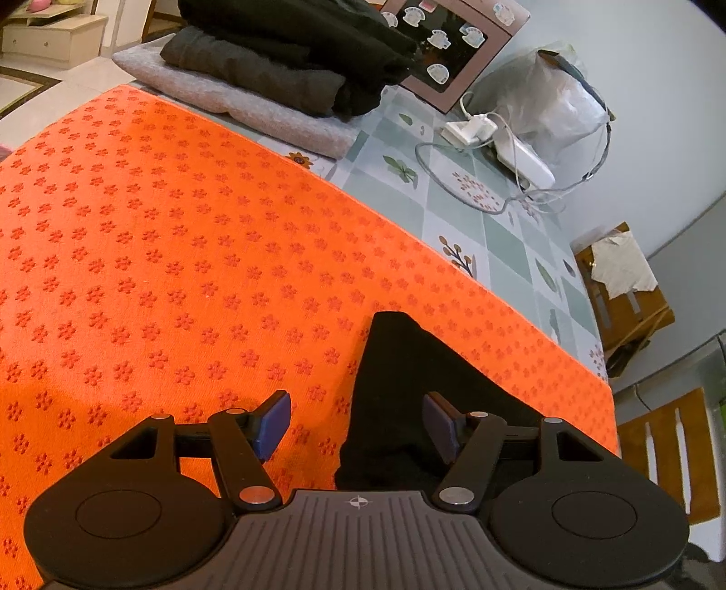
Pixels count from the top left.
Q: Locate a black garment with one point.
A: (399, 377)
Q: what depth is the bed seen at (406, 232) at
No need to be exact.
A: I can't tell, because I don't see any bed.
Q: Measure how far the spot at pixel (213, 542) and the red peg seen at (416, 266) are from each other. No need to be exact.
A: No red peg in view, so I can't say.
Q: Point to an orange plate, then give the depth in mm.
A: I can't spot any orange plate.
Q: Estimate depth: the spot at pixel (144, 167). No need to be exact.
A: The spot at pixel (144, 167) appears at a camera distance of 218 mm.
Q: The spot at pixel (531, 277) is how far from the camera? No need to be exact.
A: The estimated depth of the spot at pixel (531, 277) from the camera is 447 mm.
